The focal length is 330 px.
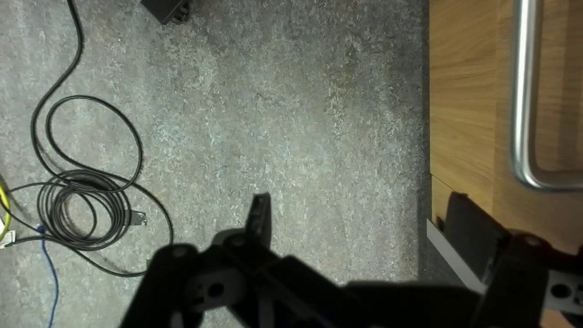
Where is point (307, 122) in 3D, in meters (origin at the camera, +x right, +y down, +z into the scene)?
(0.038, -0.109, 0.869)

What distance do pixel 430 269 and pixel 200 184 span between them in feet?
2.243

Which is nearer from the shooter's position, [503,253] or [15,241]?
[503,253]

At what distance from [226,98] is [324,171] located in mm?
322

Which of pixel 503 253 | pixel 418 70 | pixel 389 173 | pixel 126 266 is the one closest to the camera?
pixel 503 253

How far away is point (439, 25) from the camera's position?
2.167 ft

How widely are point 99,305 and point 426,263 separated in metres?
0.998

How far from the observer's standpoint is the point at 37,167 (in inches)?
37.73

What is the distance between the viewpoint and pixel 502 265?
9.5 centimetres

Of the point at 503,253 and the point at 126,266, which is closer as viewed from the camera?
the point at 503,253

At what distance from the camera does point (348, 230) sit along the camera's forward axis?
3.028 ft

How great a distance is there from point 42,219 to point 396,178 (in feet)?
3.378

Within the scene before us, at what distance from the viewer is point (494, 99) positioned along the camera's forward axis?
48.0 centimetres

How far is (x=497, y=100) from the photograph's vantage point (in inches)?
18.59

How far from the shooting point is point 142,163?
3.050 feet

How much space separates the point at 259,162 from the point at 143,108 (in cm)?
34.4

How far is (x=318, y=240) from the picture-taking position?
93.5 centimetres

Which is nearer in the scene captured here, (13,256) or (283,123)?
(283,123)

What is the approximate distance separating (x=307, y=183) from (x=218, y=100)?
320mm

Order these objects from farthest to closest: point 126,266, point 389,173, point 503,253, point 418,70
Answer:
point 126,266 > point 389,173 > point 418,70 > point 503,253

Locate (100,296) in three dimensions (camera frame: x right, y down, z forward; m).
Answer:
(-0.597, 0.410, 1.039)

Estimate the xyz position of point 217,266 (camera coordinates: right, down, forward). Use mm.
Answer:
(-25, 34, 112)

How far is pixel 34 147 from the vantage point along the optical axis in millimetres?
945
